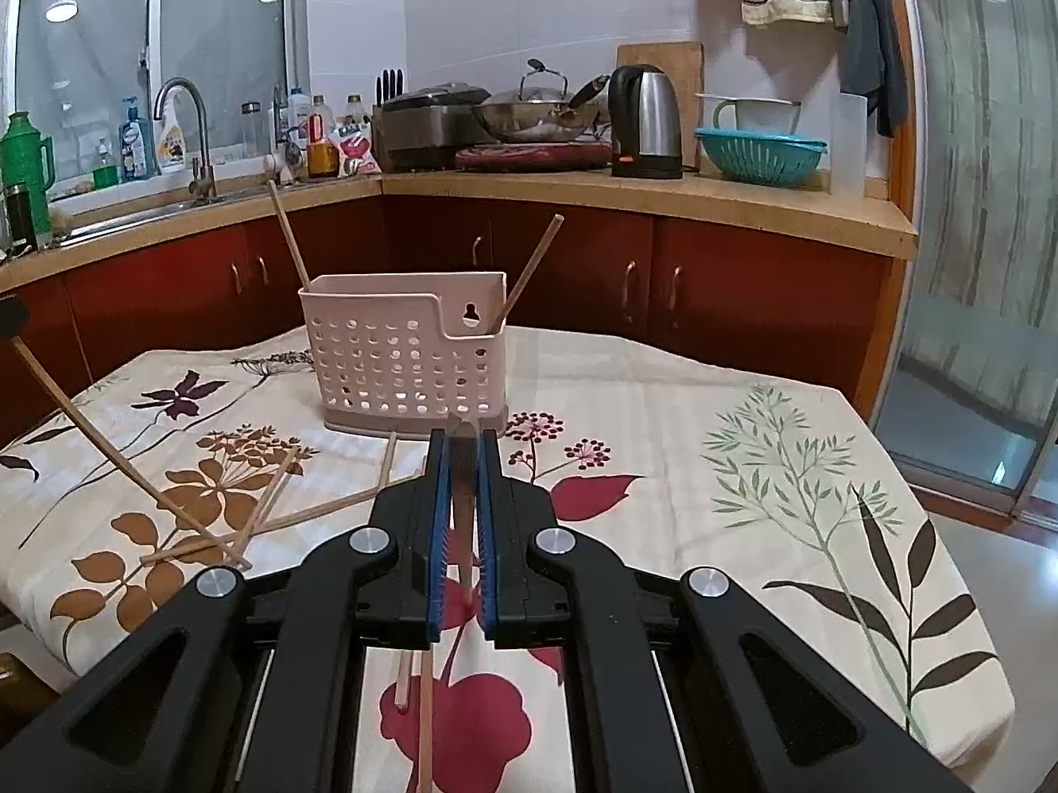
Estimate the pink basket's real width, not how big it looks in the image. Report lengths in cm. Roughly is fine. Reply in plain English. -> About 18 cm across.
Give me the depth of the pink basket. Report lengths in cm. Roughly is fine. Reply in plain English. -> Around 44 cm.
Calculate the distance from the floral cloth at pixel (682, 462) to the pink basket at pixel (404, 358). Report lengths in cm. Roughly is fine. Reply in plain English. -> Estimated: 27 cm.
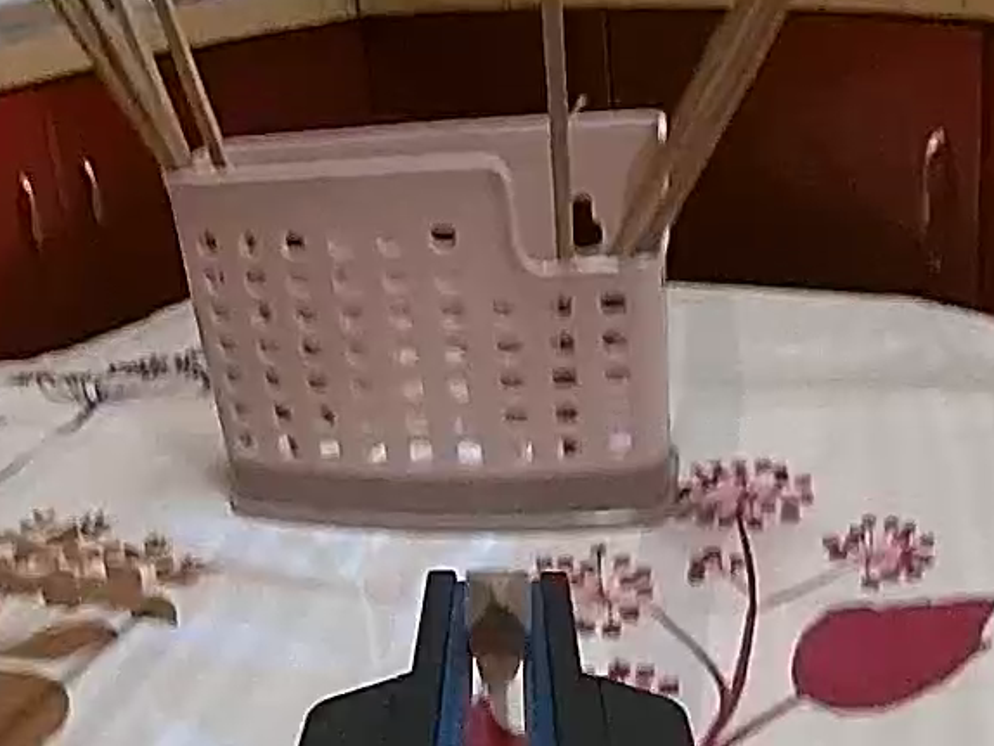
Estimate the perforated holder's real width, not how big it looks in the image. Report lengths in cm. Roughly is fine. Reply in plain English. -> About 18 cm across.
Give me the depth of the perforated holder. Report lengths in cm. Roughly is fine. Reply in plain English. -> Around 40 cm.
